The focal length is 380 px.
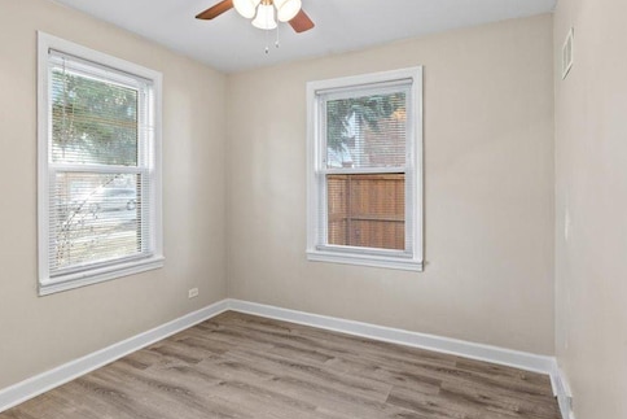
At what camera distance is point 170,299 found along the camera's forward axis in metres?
3.49

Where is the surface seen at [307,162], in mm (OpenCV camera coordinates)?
(-67, -457, 3727)

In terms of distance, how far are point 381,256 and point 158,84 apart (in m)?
2.49

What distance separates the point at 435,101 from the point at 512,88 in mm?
536

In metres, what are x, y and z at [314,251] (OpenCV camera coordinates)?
(-0.01, 0.40, 3.77)

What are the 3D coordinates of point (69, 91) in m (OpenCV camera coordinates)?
(-1.75, -0.84, 2.57)

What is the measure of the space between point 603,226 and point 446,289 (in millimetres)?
1754

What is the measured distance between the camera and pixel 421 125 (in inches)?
127

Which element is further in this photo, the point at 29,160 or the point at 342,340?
the point at 342,340

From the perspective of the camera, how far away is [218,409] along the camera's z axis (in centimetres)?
236

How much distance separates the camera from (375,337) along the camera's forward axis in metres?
3.51

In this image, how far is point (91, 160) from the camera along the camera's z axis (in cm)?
275

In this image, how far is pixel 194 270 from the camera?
148 inches

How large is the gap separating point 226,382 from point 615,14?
2812 mm

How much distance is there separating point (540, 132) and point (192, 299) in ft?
10.8

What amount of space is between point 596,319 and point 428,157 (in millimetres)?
1793

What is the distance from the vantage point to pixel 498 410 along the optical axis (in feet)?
8.10

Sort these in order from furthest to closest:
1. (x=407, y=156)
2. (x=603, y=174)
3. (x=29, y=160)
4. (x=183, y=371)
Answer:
(x=407, y=156)
(x=183, y=371)
(x=29, y=160)
(x=603, y=174)

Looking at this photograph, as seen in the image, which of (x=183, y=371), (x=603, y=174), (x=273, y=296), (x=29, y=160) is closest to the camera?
(x=603, y=174)

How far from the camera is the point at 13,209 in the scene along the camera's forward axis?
2252mm

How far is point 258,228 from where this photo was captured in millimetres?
4029

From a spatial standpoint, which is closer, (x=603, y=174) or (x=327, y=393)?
(x=603, y=174)
